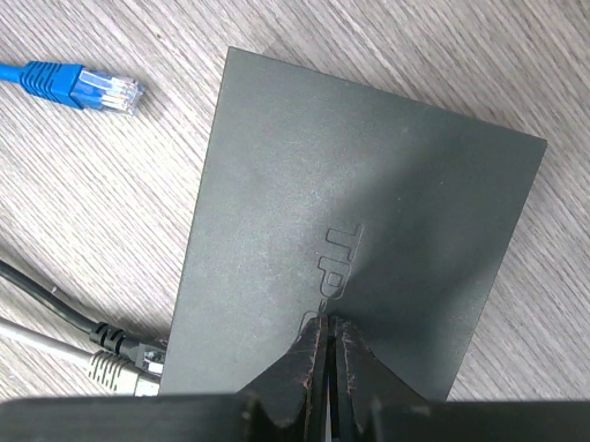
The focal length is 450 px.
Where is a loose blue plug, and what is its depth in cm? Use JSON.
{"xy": [86, 87], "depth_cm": 15.8}
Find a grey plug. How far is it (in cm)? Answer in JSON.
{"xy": [113, 372], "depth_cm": 17.9}
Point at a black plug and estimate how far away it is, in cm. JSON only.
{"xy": [132, 342], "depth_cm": 17.6}
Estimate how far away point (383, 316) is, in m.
0.15
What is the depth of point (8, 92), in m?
0.17
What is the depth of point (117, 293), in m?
0.19
